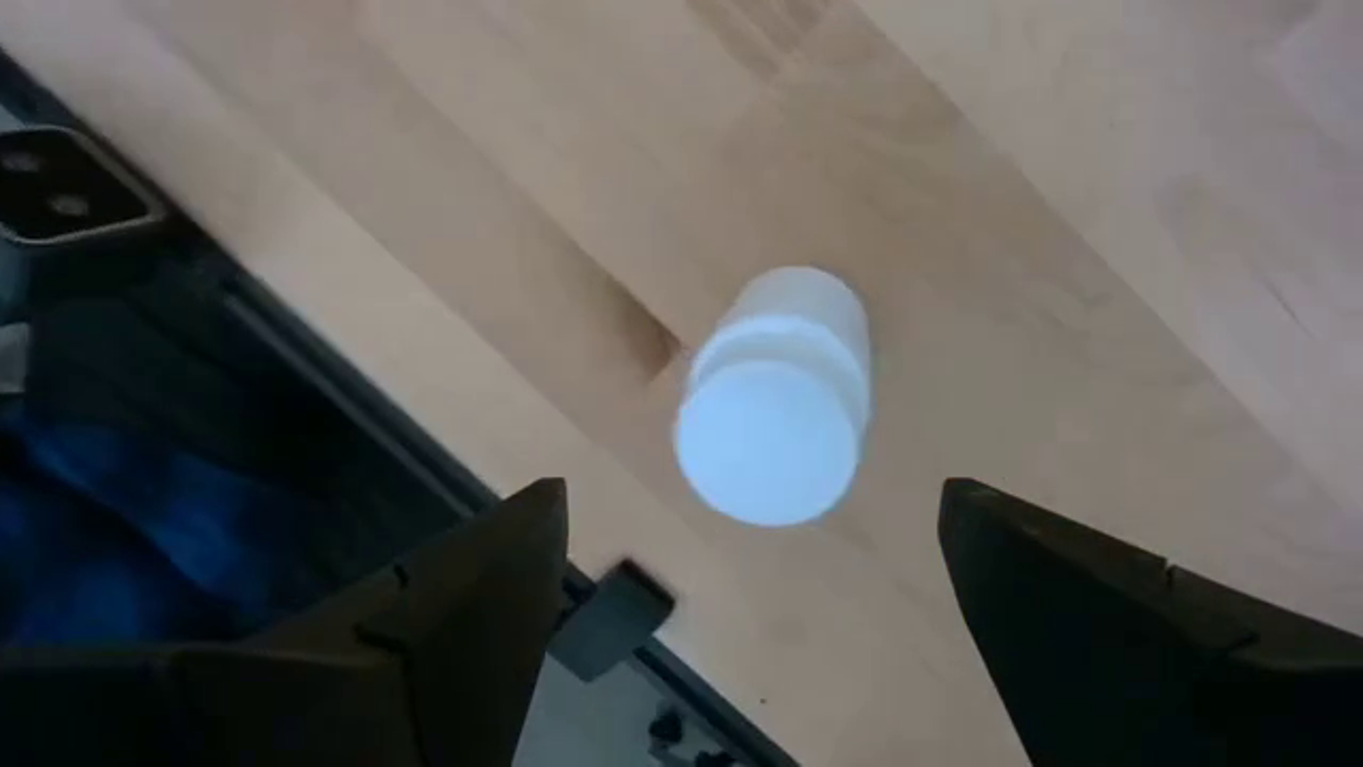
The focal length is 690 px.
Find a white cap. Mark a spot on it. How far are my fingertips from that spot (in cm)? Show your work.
Where the fingertips would meet: at (752, 503), depth ≈ 10.9 cm
White cap: at (774, 414), depth ≈ 13.3 cm
Ahead = object depth - fingertip depth = 13.3 - 10.9 = 2.4 cm
Right of the fingertips ≈ 0.7 cm
Down from the fingertips ≈ -1.3 cm
Distance = √(ahead² + right² + down²) = √(2.4² + 0.7² + (-1.3)²) = 2.8 cm
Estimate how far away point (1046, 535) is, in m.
0.08
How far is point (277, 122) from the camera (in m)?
0.21
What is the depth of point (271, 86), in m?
0.21
